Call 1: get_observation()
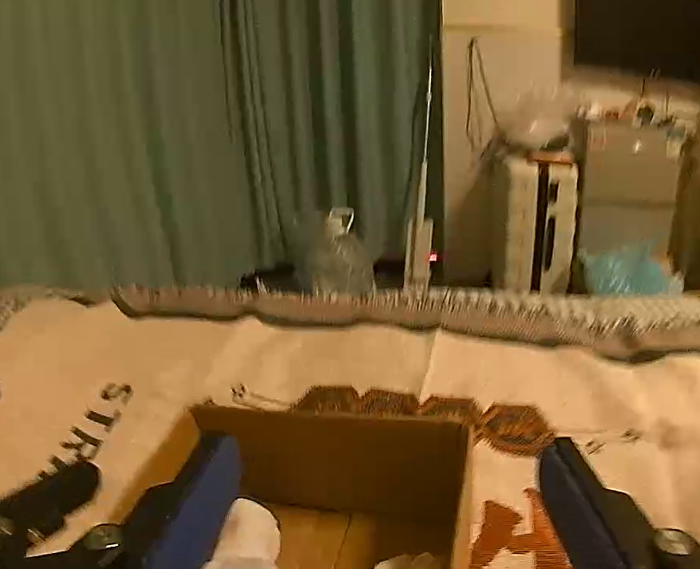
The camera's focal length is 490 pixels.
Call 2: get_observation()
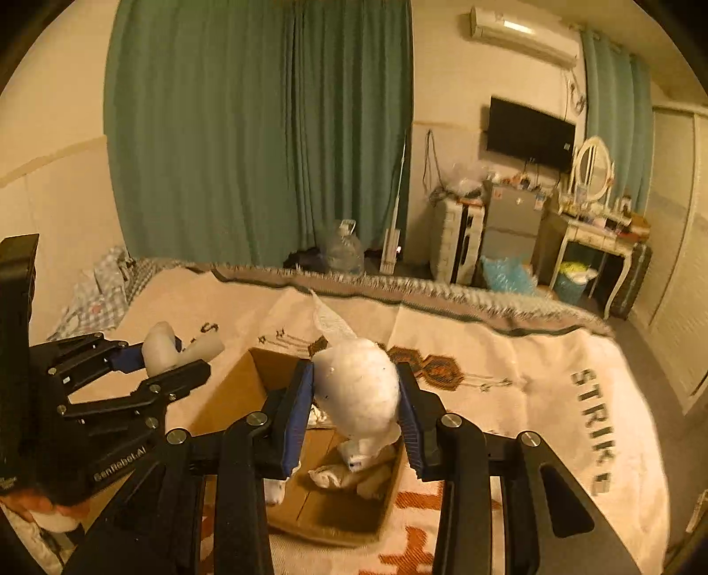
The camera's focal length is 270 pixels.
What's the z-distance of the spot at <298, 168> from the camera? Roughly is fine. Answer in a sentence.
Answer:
From where the picture was taken, the spot at <298, 168> is about 1917 mm away.
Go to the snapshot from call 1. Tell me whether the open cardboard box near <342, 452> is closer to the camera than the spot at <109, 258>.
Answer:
yes
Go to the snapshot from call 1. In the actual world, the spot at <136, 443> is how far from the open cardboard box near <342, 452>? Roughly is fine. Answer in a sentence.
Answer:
The distance from the spot at <136, 443> to the open cardboard box near <342, 452> is 251 mm.
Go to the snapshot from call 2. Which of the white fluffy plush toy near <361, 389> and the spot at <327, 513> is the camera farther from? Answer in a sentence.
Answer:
Depth comparison of the white fluffy plush toy near <361, 389> and the spot at <327, 513>: the farther is the spot at <327, 513>.
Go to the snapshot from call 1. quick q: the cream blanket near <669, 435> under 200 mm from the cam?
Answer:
no
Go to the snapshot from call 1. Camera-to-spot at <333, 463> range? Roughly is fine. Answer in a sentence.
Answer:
The camera sees the spot at <333, 463> at a depth of 350 mm.
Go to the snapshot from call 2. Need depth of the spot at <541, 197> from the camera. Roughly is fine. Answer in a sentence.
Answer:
The estimated depth of the spot at <541, 197> from the camera is 1338 mm.
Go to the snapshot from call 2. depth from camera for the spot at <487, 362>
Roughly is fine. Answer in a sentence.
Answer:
The camera is separated from the spot at <487, 362> by 420 mm.
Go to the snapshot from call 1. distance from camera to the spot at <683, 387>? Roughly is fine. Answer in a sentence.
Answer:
The depth of the spot at <683, 387> is 428 mm.
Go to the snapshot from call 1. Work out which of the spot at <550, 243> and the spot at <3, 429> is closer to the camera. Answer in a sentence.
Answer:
Comparing the spot at <550, 243> with the spot at <3, 429>, the nearer to the camera is the spot at <3, 429>.
